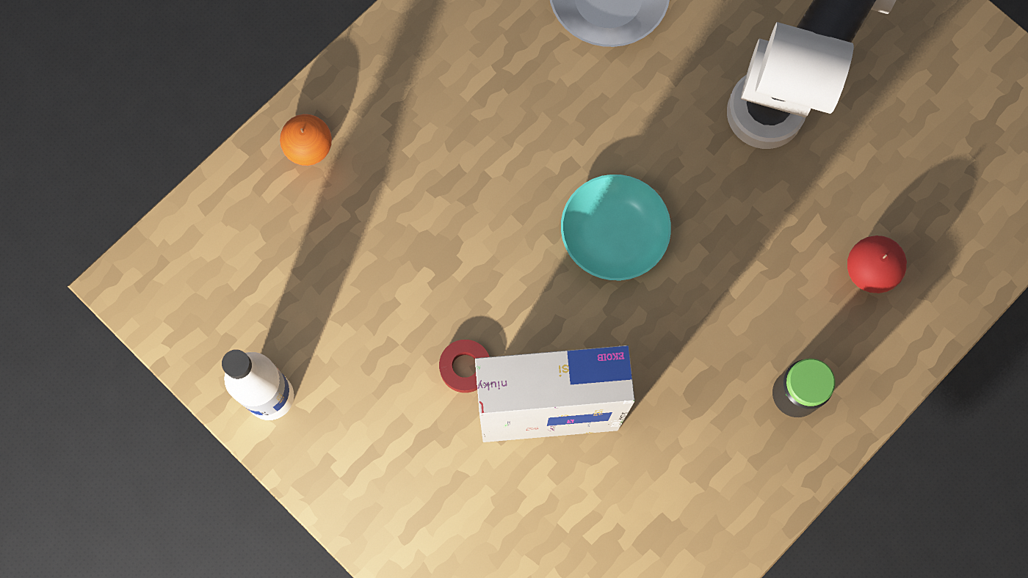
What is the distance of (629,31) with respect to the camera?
6.110ft

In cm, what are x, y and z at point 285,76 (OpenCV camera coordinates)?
(-41.7, -38.8, 257.3)

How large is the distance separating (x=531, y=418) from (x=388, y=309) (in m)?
0.299

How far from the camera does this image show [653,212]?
1.802 meters

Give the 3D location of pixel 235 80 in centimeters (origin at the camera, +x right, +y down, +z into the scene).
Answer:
(-50.8, -38.1, 257.0)

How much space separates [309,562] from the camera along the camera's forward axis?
2372 millimetres

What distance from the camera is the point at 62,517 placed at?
93.96 inches

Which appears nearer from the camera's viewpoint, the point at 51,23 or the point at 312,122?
the point at 312,122

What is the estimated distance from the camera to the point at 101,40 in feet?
8.487

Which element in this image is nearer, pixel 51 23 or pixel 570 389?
pixel 570 389

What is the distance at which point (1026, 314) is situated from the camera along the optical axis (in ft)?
8.128

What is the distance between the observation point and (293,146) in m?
1.778

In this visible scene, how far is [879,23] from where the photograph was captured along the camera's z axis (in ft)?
6.168

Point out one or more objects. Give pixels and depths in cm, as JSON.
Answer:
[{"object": "bowl", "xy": [615, 227], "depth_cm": 180.9}, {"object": "bottle", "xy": [257, 384], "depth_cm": 159.3}]

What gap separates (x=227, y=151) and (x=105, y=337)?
75.9cm

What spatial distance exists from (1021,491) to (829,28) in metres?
1.230

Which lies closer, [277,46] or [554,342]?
[554,342]

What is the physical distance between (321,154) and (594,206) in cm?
35.4
